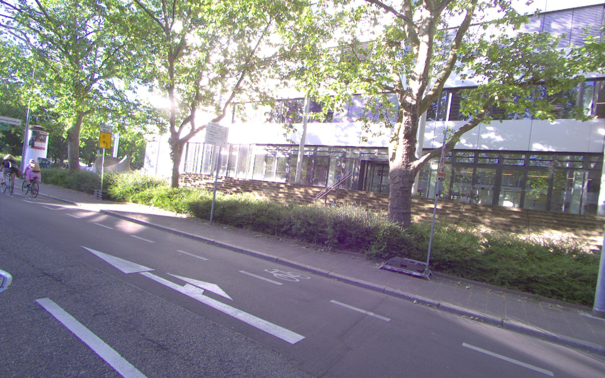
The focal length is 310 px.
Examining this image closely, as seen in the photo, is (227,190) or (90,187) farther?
(227,190)

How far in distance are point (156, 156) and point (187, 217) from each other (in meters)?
26.9

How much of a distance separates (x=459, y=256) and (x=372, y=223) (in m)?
2.26

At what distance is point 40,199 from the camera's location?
1364 cm

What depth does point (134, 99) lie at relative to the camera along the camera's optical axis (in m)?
20.4

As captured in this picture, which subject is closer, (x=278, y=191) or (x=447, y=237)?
(x=447, y=237)

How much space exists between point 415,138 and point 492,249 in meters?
3.36

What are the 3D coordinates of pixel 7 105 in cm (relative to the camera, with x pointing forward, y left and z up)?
(3766, 3596, 1074)

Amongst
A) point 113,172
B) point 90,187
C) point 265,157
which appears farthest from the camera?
point 265,157

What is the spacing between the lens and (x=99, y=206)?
12880mm

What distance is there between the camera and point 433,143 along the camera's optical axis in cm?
1982

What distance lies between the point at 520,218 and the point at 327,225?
9482mm

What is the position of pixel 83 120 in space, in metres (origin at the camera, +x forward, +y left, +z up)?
(23.06, 16.35, 5.53)

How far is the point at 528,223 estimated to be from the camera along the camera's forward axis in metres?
12.6

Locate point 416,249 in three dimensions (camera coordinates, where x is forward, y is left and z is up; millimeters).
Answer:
(7839, -2826, -1260)

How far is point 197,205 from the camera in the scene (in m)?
12.2

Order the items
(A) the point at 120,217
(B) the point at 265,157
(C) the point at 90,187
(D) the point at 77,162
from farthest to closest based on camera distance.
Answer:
(B) the point at 265,157 > (D) the point at 77,162 > (C) the point at 90,187 > (A) the point at 120,217

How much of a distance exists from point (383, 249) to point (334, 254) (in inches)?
53.2

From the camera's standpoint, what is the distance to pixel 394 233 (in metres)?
8.28

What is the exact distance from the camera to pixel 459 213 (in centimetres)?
1427

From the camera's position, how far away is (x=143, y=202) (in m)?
13.9

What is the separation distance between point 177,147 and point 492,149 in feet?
56.2

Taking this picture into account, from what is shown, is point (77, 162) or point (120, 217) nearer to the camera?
point (120, 217)
